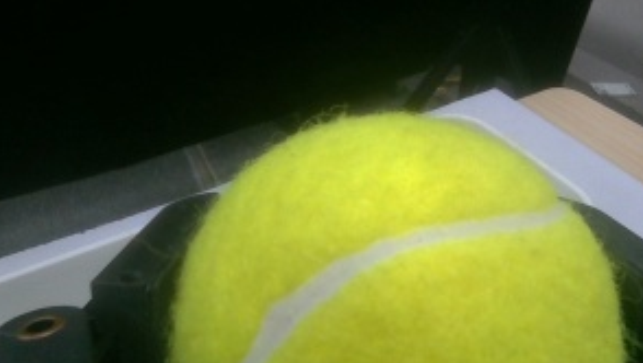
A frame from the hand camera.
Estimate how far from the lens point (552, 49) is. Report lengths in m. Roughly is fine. 1.3
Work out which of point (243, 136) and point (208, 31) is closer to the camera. point (208, 31)
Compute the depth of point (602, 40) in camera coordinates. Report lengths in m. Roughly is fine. 2.0
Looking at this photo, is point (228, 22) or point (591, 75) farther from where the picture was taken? point (591, 75)
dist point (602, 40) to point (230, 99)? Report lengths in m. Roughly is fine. 1.7
